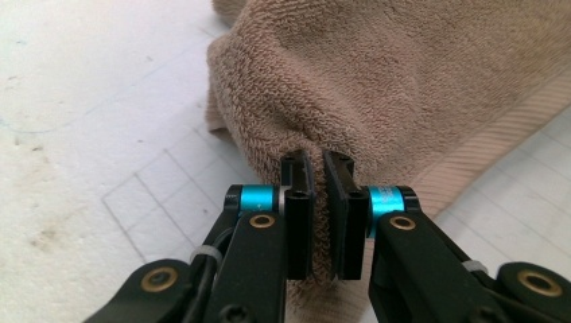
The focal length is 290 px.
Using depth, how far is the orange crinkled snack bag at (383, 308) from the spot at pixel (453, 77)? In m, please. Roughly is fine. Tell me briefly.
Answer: I can't see the orange crinkled snack bag here.
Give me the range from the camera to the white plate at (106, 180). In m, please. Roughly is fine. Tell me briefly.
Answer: I don't see a white plate.
